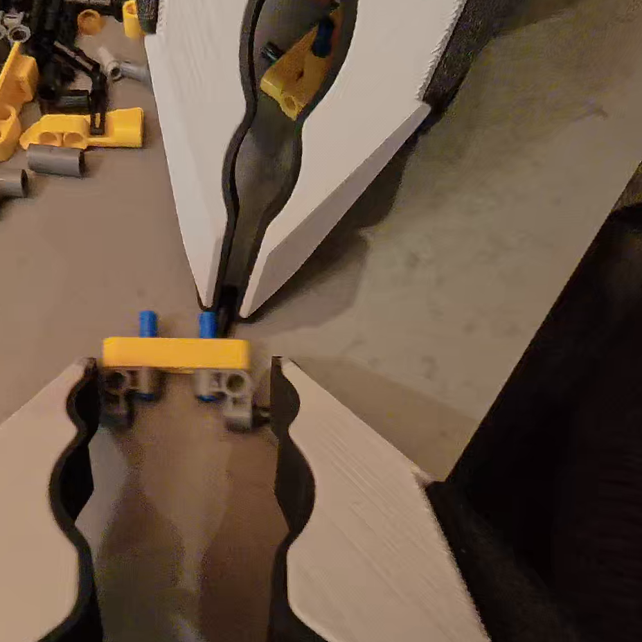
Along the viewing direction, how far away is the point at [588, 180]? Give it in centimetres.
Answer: 20.8 centimetres.
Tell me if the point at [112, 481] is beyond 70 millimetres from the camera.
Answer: Yes.
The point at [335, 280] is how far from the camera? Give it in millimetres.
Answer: 174 millimetres.
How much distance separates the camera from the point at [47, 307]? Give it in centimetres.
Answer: 15.1 centimetres.
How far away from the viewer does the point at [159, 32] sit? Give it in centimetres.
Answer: 12.7 centimetres.
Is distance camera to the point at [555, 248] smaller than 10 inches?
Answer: Yes.
